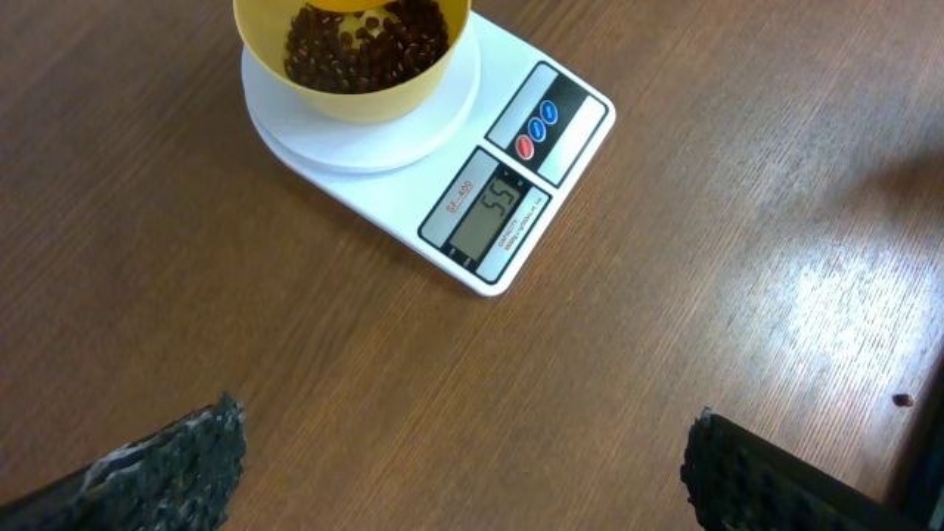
### What's the forward offset of the scale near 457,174 from the fingertips along the tool axis?
21.4 centimeters ahead.

### The pale yellow bowl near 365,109 — how far ahead of the fingertips along the approach axis?
17.5 centimeters or so.

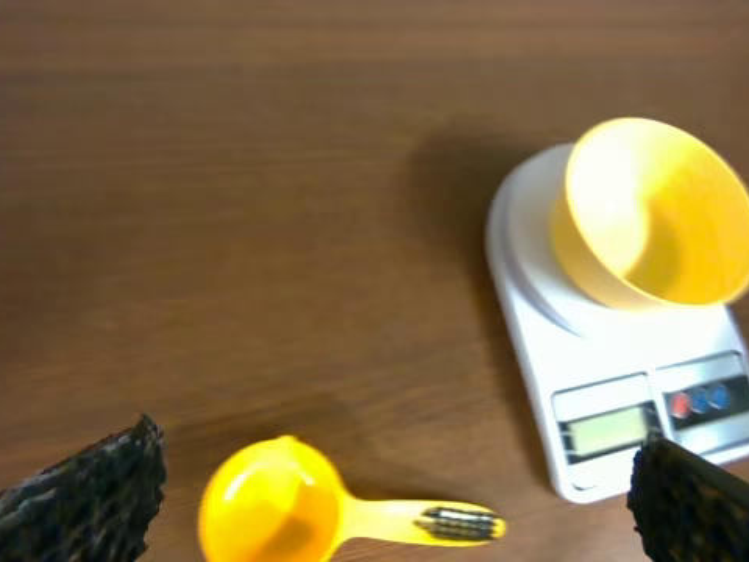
### What's the forward offset of the scale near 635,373 from the fingertips along the tool axis?
18.0 centimeters ahead.

### The scoop near 283,514 — how far ahead of the fingertips along the approach axis?
9.7 centimeters or so.

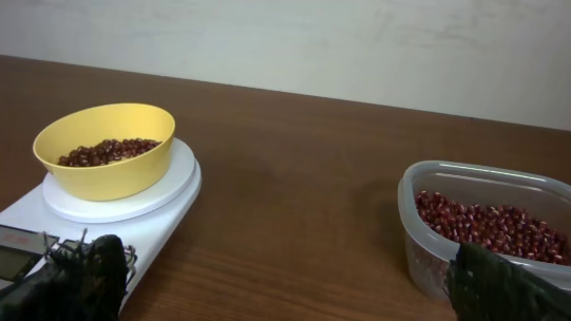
### What's the forward offset of the pale yellow bowl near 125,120 from the fingertips along the tool axis?
27.0 centimeters ahead.

### The scale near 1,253 — how far ahead of the fingertips along the approach axis?
13.4 centimeters or so.

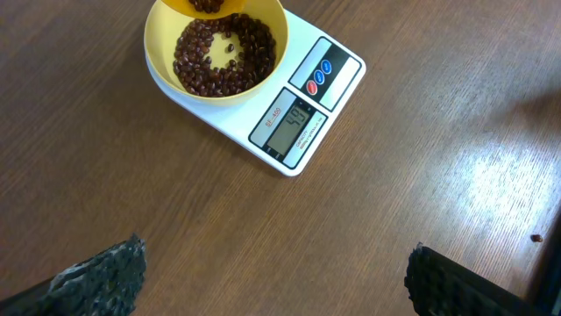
### What's the forward offset of the white scale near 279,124 from the fingertips along the tool axis?
20.2 centimeters ahead.

### The pale yellow bowl near 166,22 — how far ahead of the fingertips along the approach axis?
21.7 centimeters or so.

